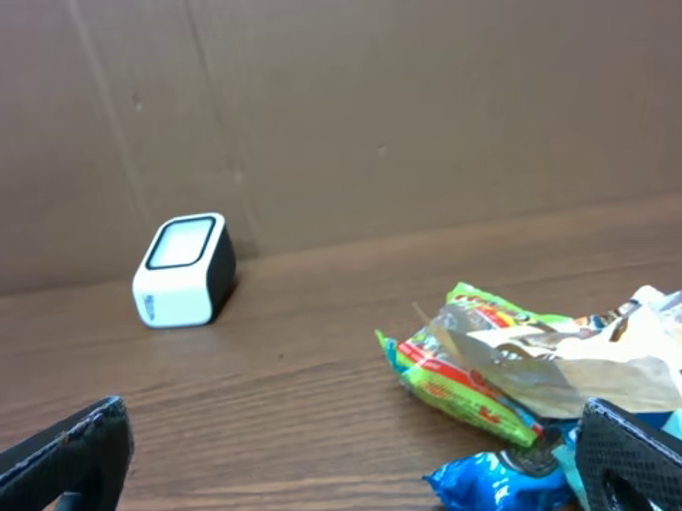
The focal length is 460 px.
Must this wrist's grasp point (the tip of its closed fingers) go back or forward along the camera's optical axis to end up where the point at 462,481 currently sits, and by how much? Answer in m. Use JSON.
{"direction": "forward", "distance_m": 0.149}

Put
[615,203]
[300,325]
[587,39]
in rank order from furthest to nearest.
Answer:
[615,203] → [587,39] → [300,325]

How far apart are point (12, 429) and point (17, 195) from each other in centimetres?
36.5

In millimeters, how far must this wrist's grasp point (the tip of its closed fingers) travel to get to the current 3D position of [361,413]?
265

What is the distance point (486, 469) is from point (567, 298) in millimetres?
237

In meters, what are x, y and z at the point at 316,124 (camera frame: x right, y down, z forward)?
(-0.030, -0.164, 0.575)

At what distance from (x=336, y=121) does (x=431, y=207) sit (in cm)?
16.8

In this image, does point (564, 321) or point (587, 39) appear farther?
point (587, 39)

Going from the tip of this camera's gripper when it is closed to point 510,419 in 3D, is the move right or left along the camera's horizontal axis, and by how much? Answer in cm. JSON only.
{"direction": "right", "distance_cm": 9.4}

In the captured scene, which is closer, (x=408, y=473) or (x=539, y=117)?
(x=408, y=473)

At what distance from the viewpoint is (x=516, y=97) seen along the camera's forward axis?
546 millimetres

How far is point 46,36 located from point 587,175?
0.688 meters

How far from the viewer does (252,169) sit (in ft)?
1.987

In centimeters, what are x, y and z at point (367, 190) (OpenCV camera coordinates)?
(3.5, -8.5, 60.7)

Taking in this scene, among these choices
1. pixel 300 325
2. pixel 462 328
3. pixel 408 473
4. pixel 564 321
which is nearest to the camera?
pixel 408 473

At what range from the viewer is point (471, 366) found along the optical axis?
0.918ft

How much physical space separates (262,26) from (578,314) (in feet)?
1.498

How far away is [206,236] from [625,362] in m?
0.437

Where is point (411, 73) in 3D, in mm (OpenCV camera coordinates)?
(84, -217, 543)

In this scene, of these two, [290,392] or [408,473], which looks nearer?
[408,473]

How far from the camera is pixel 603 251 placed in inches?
18.94

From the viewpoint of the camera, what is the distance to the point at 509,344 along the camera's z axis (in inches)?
10.49

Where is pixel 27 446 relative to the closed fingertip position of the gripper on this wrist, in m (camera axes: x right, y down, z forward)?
(-0.050, -0.005, -0.023)

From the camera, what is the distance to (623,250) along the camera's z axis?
1.563ft

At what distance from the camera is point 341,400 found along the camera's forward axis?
0.362m

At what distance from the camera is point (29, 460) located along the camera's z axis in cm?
6.8

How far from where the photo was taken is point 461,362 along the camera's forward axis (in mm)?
289
